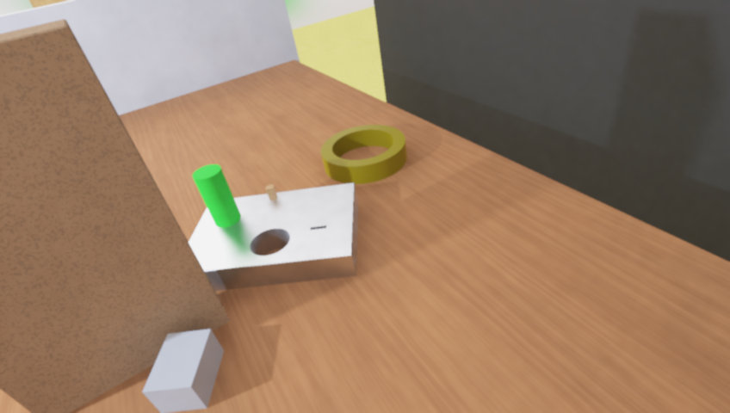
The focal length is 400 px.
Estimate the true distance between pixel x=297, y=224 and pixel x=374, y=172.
121 mm
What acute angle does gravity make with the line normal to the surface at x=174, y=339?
0°
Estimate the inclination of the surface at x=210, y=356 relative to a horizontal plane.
90°
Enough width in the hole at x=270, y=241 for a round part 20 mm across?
yes
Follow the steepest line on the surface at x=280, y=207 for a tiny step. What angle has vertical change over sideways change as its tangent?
0°
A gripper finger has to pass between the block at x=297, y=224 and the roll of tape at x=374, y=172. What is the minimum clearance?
35 mm
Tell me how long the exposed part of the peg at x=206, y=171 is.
56 mm
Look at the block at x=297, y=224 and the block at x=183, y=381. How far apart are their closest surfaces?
63 mm
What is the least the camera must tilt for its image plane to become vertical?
36°
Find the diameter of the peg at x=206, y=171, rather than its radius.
26 mm
